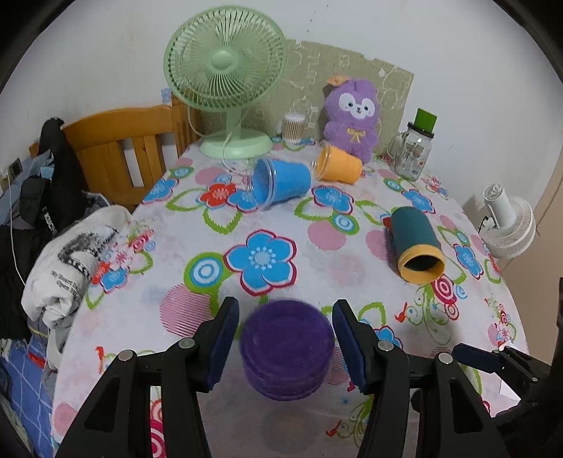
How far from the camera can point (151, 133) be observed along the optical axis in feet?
1.588

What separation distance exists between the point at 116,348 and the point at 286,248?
9.13 inches

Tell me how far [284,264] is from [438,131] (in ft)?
2.160

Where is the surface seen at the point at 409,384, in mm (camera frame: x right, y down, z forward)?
(44, 48, 54)

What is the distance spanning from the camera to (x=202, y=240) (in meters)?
0.263

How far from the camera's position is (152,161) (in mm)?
557

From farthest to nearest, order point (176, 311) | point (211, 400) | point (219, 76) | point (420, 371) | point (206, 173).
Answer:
point (206, 173) → point (219, 76) → point (176, 311) → point (211, 400) → point (420, 371)

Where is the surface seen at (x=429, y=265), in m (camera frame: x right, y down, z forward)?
(0.204, 0.028, 0.251)

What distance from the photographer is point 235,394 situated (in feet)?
0.489

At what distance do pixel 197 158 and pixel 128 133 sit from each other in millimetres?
323

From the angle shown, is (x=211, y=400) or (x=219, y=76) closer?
(x=211, y=400)

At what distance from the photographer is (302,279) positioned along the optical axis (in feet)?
0.783

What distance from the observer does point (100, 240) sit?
363mm

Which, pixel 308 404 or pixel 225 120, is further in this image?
pixel 225 120

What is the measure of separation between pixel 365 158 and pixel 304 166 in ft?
0.817

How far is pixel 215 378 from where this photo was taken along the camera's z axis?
0.237 ft

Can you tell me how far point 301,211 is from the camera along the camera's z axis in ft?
1.057
